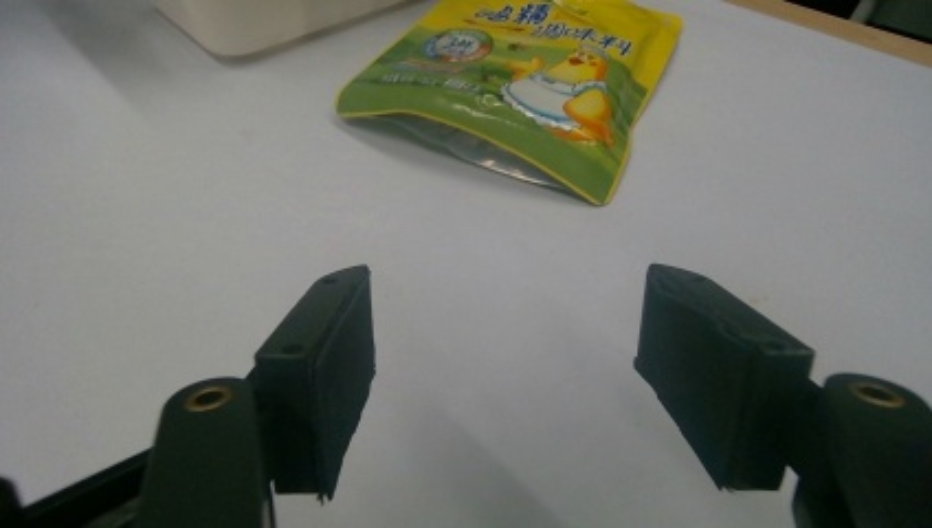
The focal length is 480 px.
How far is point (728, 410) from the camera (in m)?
0.074
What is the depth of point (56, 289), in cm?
18.1
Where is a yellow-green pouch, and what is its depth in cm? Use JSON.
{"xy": [515, 82], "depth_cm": 23.4}
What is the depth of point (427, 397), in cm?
15.5
